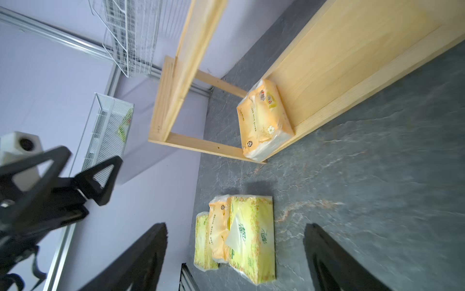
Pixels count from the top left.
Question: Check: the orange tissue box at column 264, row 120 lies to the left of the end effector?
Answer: No

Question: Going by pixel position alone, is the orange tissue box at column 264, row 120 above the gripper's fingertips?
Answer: Yes

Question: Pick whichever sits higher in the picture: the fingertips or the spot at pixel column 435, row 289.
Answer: The fingertips

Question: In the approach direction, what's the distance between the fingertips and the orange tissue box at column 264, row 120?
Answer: 201 mm

